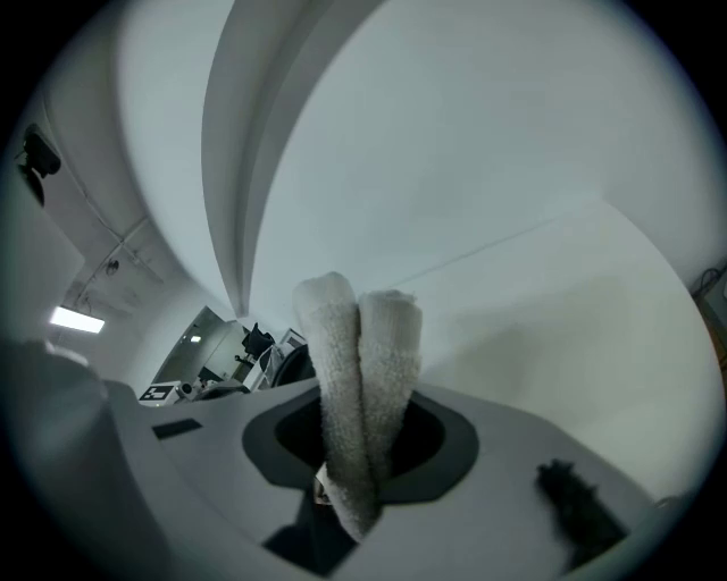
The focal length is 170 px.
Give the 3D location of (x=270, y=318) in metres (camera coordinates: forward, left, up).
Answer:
(2.037, 1.188, -0.378)

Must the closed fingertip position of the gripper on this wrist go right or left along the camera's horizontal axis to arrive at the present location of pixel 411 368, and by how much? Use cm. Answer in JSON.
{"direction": "right", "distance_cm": 3.0}

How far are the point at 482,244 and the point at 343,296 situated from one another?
42.1 centimetres

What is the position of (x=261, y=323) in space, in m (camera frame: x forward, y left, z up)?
(2.769, 1.807, -0.625)

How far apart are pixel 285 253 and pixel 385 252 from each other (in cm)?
48.4

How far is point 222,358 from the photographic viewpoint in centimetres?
447.4

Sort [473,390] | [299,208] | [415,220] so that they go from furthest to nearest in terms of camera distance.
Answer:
[299,208], [415,220], [473,390]

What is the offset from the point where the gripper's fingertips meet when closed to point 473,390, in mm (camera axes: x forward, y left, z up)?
(99, -169, -97)

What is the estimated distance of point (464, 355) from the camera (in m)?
0.26

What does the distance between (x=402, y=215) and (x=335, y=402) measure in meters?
0.41

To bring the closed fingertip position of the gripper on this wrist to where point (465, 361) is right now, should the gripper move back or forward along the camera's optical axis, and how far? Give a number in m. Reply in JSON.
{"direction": "forward", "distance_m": 0.143}

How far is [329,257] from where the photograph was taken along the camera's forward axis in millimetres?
634

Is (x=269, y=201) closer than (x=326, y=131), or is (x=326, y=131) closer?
(x=326, y=131)

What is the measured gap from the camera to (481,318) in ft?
0.91

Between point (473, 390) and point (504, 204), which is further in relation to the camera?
point (504, 204)

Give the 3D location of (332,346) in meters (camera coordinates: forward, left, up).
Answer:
(0.078, 0.015, -0.027)

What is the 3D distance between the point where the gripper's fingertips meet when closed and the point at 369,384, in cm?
3.7

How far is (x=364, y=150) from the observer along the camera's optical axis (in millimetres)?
301

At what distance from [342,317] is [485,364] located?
0.26 m

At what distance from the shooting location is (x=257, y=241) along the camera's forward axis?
2.483ft

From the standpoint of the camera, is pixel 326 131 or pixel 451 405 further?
pixel 326 131

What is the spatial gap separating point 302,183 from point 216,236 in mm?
576

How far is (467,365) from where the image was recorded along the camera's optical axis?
0.24m

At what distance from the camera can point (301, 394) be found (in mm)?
74

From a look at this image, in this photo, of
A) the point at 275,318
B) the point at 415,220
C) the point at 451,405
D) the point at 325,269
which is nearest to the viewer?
the point at 451,405

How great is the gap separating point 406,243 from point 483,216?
0.675ft

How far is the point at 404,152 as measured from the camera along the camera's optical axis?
0.915 ft
